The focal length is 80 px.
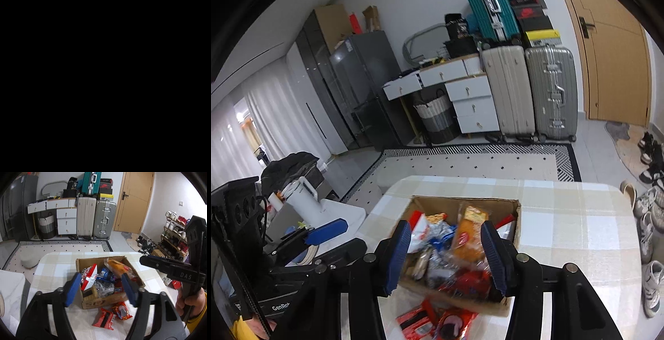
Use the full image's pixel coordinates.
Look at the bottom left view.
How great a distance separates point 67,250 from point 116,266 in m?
1.162

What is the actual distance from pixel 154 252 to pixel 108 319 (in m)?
1.509

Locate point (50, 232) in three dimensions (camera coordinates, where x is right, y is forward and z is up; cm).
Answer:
(-104.3, 134.4, 42.9)

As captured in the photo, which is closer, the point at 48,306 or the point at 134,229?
the point at 48,306

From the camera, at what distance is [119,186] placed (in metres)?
1.412

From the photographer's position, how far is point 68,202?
1.078 meters

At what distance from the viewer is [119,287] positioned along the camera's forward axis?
9.77 inches

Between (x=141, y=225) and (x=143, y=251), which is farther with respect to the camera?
(x=141, y=225)

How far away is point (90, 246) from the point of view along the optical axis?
1441 millimetres

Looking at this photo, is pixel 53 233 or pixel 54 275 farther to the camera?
pixel 53 233

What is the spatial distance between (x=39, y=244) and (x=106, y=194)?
1619 millimetres

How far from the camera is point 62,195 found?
3.614 feet

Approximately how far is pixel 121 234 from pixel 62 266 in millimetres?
1987

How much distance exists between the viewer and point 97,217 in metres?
1.361

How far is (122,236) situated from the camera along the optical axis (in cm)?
198.5

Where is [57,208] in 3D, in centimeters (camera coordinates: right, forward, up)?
(-77.7, 106.9, 79.6)

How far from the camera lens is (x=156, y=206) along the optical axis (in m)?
1.569
